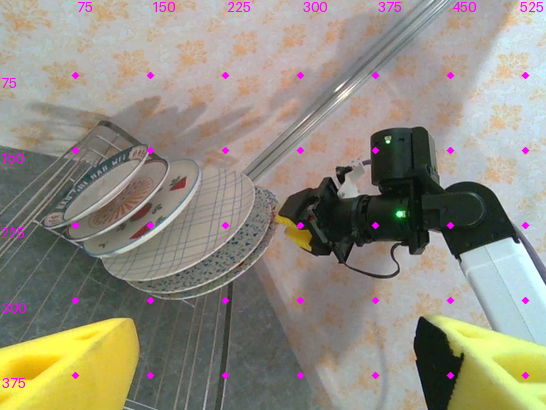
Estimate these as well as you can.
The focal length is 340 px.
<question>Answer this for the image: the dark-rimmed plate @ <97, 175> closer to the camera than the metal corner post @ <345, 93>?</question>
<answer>Yes</answer>
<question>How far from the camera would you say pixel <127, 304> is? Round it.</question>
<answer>Approx. 21 inches</answer>
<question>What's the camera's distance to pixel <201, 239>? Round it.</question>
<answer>Approx. 19 inches</answer>
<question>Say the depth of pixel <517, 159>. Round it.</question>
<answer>Approx. 23 inches</answer>
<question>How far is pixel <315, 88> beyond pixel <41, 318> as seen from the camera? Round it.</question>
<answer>Approx. 13 inches</answer>
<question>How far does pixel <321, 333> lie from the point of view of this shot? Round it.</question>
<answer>Approx. 31 inches</answer>
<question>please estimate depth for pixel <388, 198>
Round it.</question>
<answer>Approx. 15 inches</answer>
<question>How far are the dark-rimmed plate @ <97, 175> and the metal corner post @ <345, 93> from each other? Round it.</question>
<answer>Approx. 21 inches</answer>
